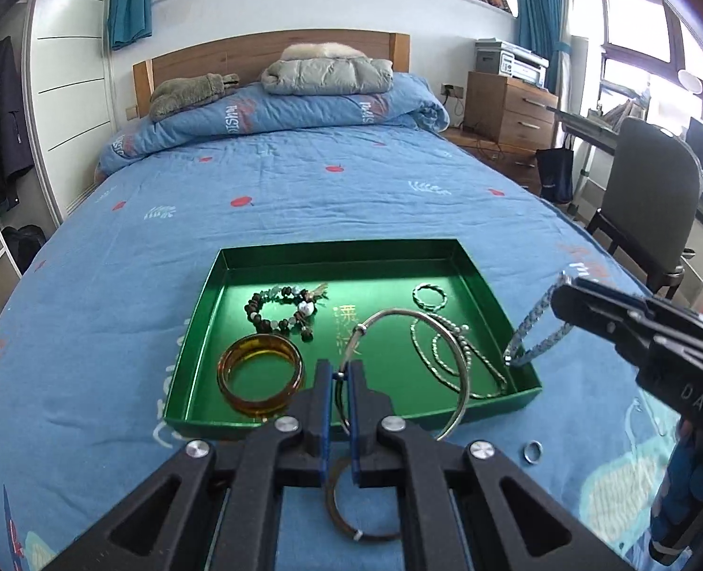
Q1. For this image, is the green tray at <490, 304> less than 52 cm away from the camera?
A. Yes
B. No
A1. A

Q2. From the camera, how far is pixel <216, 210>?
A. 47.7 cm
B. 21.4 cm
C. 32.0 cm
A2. A

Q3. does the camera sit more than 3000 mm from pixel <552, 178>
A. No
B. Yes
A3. A

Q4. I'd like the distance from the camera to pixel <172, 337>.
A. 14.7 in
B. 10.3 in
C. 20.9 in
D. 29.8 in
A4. B

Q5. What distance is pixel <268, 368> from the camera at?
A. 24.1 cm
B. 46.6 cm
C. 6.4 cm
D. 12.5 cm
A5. A

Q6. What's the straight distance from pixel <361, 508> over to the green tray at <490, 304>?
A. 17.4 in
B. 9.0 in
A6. B

